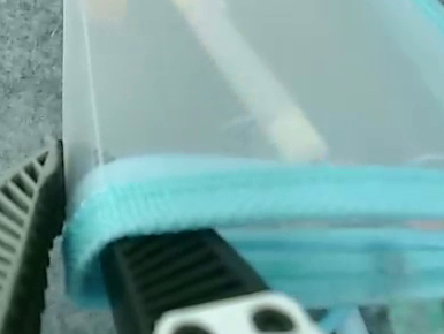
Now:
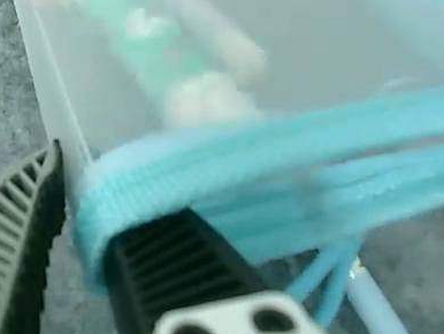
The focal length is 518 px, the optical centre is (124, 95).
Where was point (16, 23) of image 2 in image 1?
[50, 33]
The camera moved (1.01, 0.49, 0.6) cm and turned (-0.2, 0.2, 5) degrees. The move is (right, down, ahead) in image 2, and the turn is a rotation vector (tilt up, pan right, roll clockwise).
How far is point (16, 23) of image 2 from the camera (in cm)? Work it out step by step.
Match in image 1: (50, 33)
Lens distortion: small
With the camera's turn undone = (50, 33) rotated by (0.2, -0.2, -5) degrees = (43, 38)
Disparity in x = 43 - 16 = 27 px
Pixels from centre = 43 - 124 = -81 px
Depth = (focal length * move right - pixels from centre * move ahead) / disparity = (518 * 1.01 - (-81) * 0.6) / 27 = (523.18 - (-48.6)) / 27 = 571.78 / 27 = 21.2 cm
